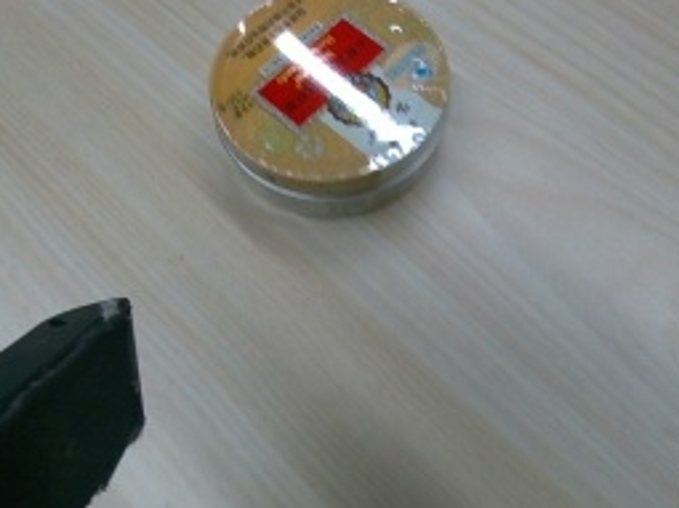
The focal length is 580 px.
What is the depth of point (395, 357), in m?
0.164
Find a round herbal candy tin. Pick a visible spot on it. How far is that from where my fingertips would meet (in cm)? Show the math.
Where the fingertips would meet: at (412, 315), depth ~ 11.2 cm
Round herbal candy tin: at (331, 75), depth ~ 17.2 cm
Ahead = object depth - fingertip depth = 17.2 - 11.2 = 6.0 cm
Right of the fingertips ~ -1.9 cm
Down from the fingertips ~ -6.8 cm
Distance = sqrt(ahead**2 + right**2 + down**2) = sqrt(6.0**2 + (-1.9)**2 + (-6.8)**2) = 9.3 cm
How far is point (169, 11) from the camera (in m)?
0.205
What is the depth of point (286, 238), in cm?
17.6
